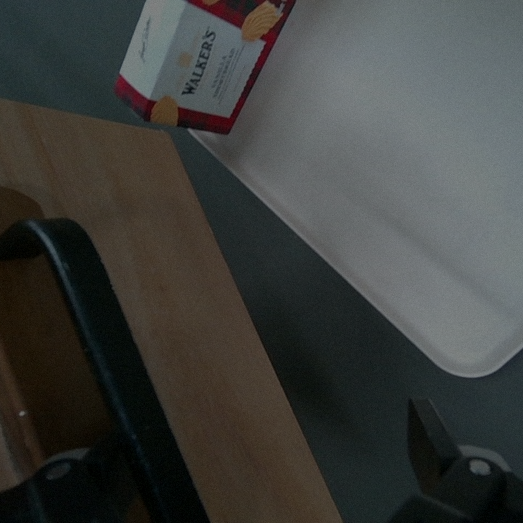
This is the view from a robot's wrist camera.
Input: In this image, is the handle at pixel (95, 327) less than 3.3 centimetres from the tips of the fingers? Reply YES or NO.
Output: NO
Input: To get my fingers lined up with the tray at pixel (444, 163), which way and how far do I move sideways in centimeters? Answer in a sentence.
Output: The lateral shift required before the jaws line up with the tray at pixel (444, 163) is 11.3 centimetres to the right.
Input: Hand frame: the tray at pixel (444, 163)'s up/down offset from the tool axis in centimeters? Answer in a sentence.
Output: The TCP, moving up or down in the tool frame to center on the tray at pixel (444, 163), needs to go 10.6 centimetres up.
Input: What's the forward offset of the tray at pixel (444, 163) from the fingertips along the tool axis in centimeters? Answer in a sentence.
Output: The along-axis distance from the fingertips to the tray at pixel (444, 163) works out to 18.0 centimetres.
